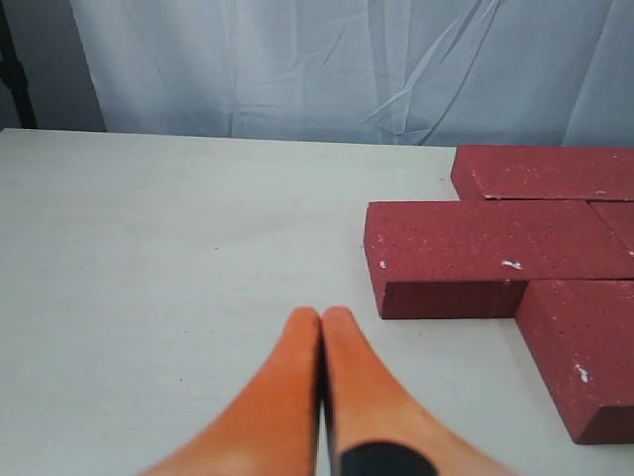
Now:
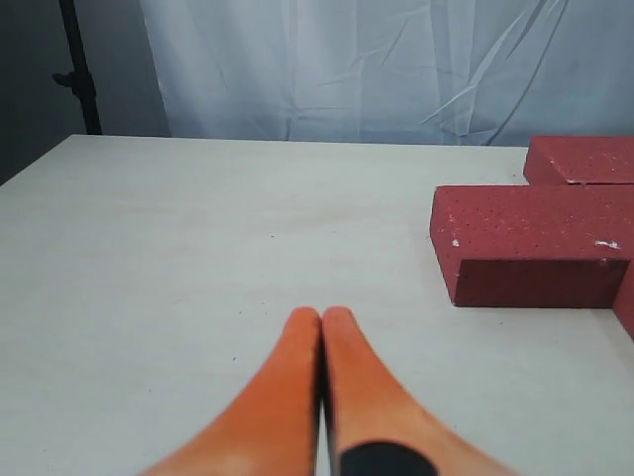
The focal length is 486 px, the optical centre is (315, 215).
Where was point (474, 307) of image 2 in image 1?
[398, 320]
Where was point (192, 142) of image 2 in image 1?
[133, 138]
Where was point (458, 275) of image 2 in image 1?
[384, 294]
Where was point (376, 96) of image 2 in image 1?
[317, 96]
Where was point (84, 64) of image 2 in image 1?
[13, 55]
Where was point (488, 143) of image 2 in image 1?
[422, 142]
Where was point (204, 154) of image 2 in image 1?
[145, 153]
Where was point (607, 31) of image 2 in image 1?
[531, 42]
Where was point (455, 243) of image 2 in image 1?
[382, 264]
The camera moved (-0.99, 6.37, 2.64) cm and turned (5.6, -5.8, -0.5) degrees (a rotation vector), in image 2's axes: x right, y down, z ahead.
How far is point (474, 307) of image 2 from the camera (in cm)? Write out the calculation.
In image 1: (398, 320)
Lens distortion: small
Corrected for the turn = (398, 320) rotated by (-5.6, 5.8, 0.5) degrees = (452, 375)
Parallax in y = 375 - 307 = 68 px
Pixels from centre = 375 - 215 = 160 px
Depth = (focal length * move down - pixels from centre * move ahead) / parallax = (486 * 6.37 - 160 * 2.64) / 68 = (3095.82 - 422.4) / 68 = 2673.42 / 68 = 39.3 cm
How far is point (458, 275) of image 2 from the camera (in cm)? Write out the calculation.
In image 1: (384, 294)
Lens distortion: small
Corrected for the turn = (384, 294) rotated by (-5.6, 5.8, 0.5) degrees = (436, 347)
Parallax in y = 347 - 275 = 72 px
Pixels from centre = 347 - 215 = 132 px
Depth = (focal length * move down - pixels from centre * move ahead) / parallax = (486 * 6.37 - 132 * 2.64) / 72 = (3095.82 - 348.48) / 72 = 2747.34 / 72 = 38.2 cm
